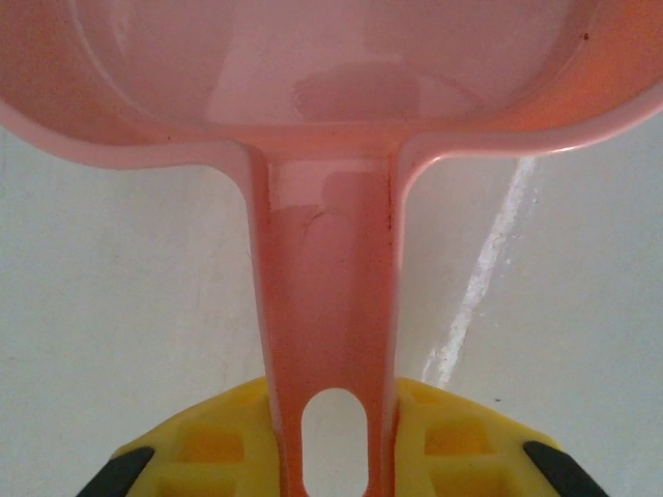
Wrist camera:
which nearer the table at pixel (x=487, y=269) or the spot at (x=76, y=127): spot at (x=76, y=127)
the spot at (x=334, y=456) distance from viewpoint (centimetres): 12.0
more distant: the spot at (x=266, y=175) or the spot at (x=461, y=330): spot at (x=461, y=330)
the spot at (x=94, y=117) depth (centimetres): 9.0
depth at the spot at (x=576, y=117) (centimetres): 7.6
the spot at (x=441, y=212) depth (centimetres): 10.1
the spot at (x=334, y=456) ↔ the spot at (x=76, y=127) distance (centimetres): 10.8
